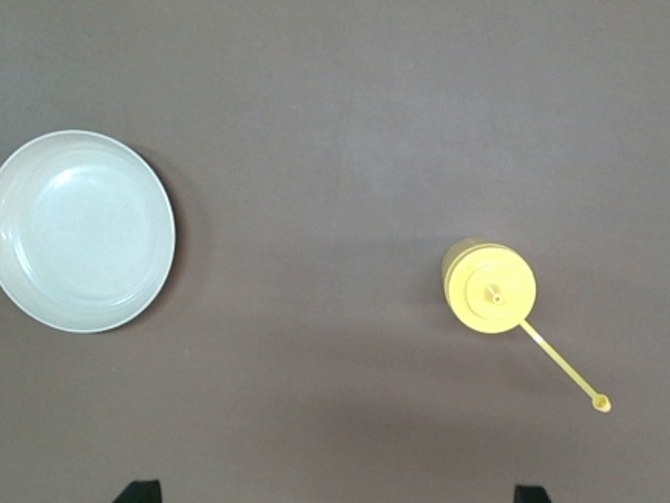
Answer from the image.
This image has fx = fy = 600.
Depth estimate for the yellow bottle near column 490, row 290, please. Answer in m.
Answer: 0.399 metres
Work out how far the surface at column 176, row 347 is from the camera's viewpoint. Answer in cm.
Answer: 62.3 centimetres
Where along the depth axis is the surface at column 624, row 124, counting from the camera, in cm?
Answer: 54.3 centimetres
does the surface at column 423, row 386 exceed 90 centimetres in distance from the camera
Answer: Nope
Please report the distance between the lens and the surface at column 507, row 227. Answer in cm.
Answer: 56.5 centimetres
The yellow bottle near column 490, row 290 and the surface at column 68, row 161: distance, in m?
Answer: 0.444 metres
